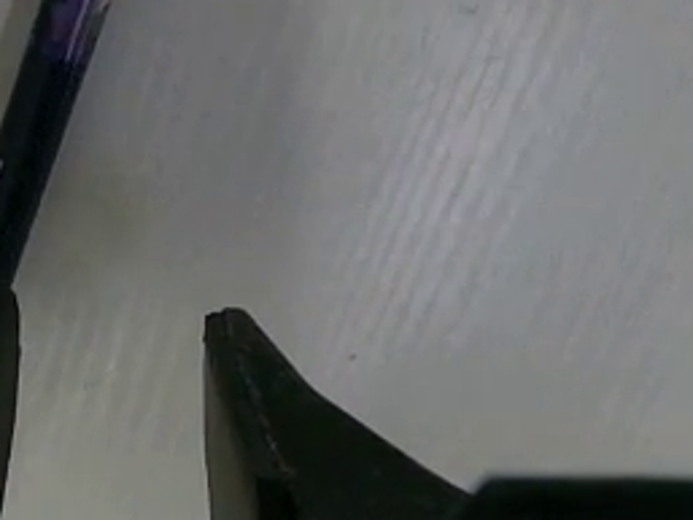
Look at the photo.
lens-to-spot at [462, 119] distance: 17.6 centimeters
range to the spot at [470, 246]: 18.6 centimeters
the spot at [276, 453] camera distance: 9.1 centimeters
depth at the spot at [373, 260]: 18.2 centimeters
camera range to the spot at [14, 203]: 15.9 centimeters
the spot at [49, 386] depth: 17.5 centimeters
